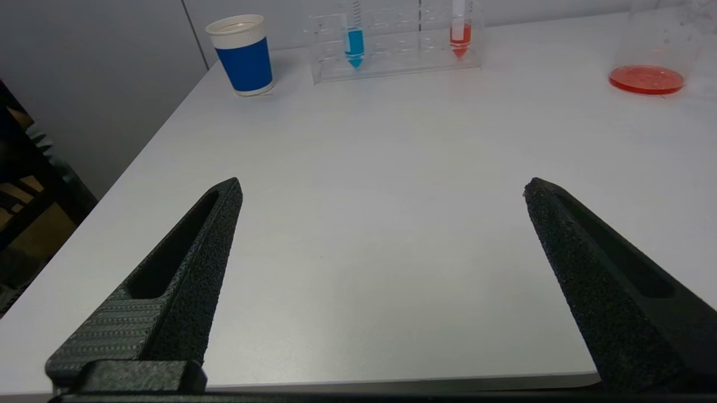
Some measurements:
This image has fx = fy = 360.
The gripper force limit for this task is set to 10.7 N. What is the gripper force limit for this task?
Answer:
The gripper force limit for this task is 10.7 N.
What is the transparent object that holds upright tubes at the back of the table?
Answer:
The transparent object is a test tube rack.
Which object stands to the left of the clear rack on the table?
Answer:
A cup stands to the left of the clear rack on the table.
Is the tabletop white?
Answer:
Yes, the tabletop is white.
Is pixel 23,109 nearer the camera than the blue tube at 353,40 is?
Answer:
no
